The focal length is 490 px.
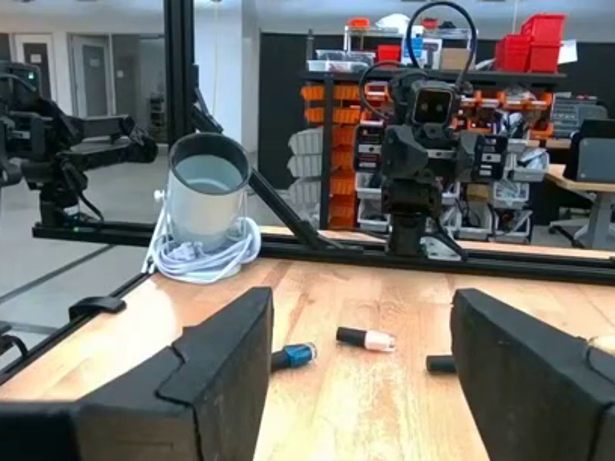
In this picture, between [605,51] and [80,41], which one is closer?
[605,51]

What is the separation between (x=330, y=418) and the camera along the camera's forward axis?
0.399m

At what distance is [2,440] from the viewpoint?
0.037 meters

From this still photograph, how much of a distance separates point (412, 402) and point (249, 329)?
37.7 centimetres

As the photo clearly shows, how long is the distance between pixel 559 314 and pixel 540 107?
179.7cm

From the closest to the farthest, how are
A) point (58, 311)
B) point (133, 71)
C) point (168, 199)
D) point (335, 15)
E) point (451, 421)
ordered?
point (451, 421), point (168, 199), point (58, 311), point (335, 15), point (133, 71)

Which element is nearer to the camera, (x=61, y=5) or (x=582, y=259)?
(x=582, y=259)

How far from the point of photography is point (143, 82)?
5.306 m

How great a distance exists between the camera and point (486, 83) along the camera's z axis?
7.068 feet

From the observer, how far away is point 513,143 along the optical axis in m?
2.124

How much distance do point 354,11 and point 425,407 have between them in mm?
5054

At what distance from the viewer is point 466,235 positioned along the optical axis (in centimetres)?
222.4

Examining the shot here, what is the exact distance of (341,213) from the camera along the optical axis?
2.657 metres

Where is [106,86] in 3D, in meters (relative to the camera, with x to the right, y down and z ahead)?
(-2.201, -1.576, 5.313)

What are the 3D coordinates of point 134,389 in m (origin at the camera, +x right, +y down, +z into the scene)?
(-0.022, 0.020, 0.062)

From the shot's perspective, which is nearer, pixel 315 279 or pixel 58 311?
pixel 315 279

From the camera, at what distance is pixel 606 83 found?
424.0cm

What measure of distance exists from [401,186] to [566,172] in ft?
5.915

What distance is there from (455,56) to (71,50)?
453.3 centimetres

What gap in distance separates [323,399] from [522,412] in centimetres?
36.4

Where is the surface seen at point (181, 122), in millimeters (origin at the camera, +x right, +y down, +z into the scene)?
(-188, -162, 730)

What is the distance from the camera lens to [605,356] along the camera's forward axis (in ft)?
0.235

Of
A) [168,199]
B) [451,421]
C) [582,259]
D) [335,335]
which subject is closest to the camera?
[451,421]
